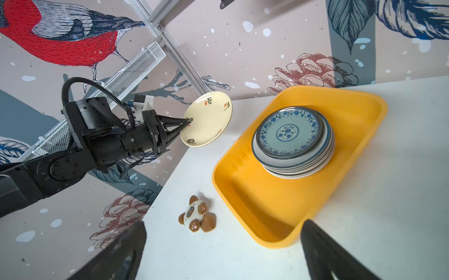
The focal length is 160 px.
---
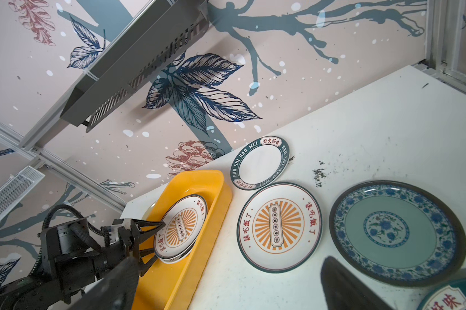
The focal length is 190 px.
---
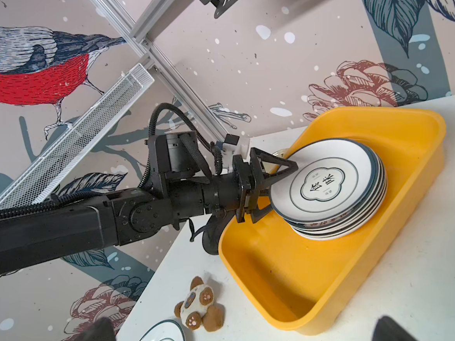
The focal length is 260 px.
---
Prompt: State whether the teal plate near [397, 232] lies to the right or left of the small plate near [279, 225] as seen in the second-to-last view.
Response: right

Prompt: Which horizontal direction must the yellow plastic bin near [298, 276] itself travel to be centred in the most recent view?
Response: left

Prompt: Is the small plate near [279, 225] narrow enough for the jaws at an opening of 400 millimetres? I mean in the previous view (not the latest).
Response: yes

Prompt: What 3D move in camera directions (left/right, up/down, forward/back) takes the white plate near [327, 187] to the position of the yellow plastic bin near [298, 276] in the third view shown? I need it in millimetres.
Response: left: 53 millimetres, down: 132 millimetres, back: 24 millimetres

